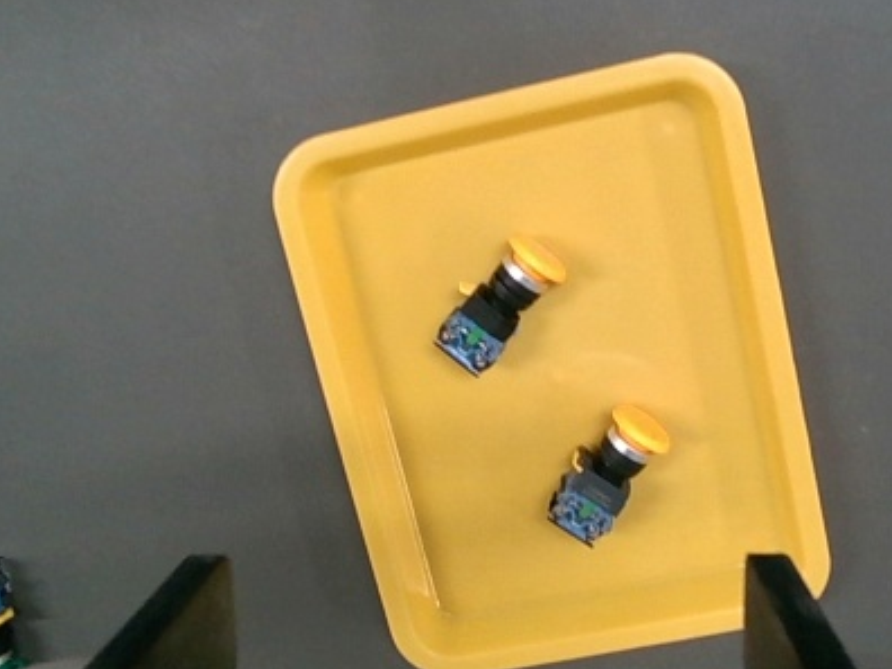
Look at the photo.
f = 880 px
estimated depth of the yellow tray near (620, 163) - 50 cm.
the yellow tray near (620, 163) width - 26 cm.
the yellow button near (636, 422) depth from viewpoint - 50 cm.
